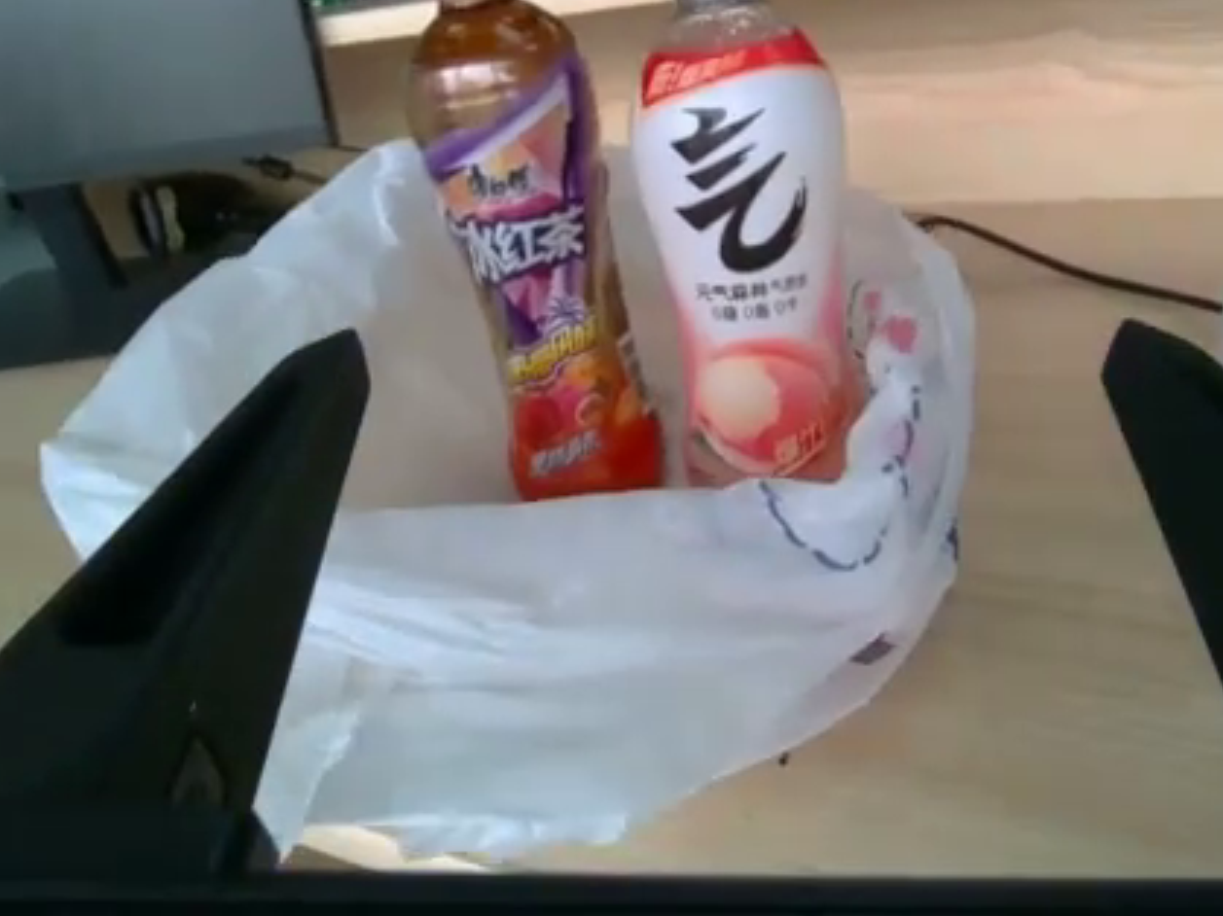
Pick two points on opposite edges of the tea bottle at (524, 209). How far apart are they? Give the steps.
True size ≈ 5.6 cm
Opposite edges: (447, 225), (604, 193)
Apparent size = √((604 - 447)² + (225 - 193)²) = 160 px
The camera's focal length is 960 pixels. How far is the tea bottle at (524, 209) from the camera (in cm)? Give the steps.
Depth = focal length · true size / apparent size = 960 · 5.6 / 160 = 33.6 cm
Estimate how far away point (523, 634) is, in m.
0.230
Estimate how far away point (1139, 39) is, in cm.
54.5
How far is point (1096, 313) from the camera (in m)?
0.464
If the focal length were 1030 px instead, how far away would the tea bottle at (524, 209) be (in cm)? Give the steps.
Depth = focal length · true size / apparent size = 1030 · 5.6 / 160 = 36.0 cm
